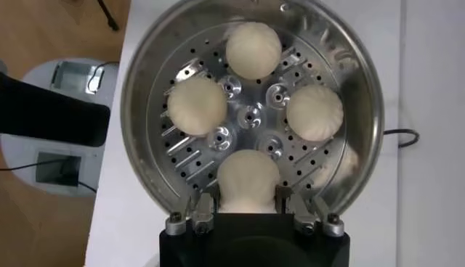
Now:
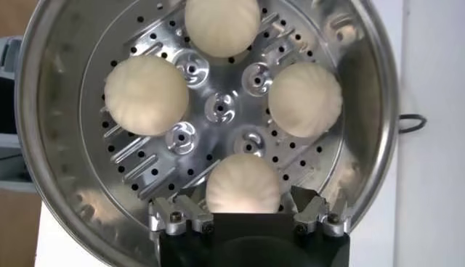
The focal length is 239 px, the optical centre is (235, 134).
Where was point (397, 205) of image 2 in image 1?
[397, 211]
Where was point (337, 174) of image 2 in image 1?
[340, 172]
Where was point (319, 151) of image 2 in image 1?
[326, 153]
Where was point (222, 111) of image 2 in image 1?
[251, 119]
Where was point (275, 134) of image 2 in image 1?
[290, 138]
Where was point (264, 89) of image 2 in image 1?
[283, 104]
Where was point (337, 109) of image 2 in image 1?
[339, 121]
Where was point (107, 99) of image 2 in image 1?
[169, 108]
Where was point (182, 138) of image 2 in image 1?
[220, 139]
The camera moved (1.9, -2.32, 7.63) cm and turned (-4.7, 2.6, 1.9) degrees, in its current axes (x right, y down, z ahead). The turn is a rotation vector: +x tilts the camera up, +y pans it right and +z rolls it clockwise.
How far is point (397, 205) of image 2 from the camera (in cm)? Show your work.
In image 1: (397, 211)
Lens distortion: small
Without the rotation = (397, 211) rotated by (4.7, -2.6, -1.9) degrees = (380, 183)
Parallax in y = 183 - 205 = -22 px
Pixels from centre = 183 - 134 = 49 px
Depth = (focal length * move down - pixels from centre * move ahead) / parallax = (239 * (-2.32) - 49 * 7.63) / (-22) = (-554.48 - 373.87) / (-22) = -928.35 / (-22) = 42.2 cm
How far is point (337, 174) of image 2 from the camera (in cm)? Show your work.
In image 1: (340, 172)
Lens distortion: small
Without the rotation = (340, 172) rotated by (4.7, -2.6, -1.9) degrees = (327, 148)
Parallax in y = 148 - 174 = -26 px
Pixels from centre = 148 - 134 = 14 px
Depth = (focal length * move down - pixels from centre * move ahead) / parallax = (239 * (-2.32) - 14 * 7.63) / (-26) = (-554.48 - 106.82) / (-26) = -661.3 / (-26) = 25.4 cm
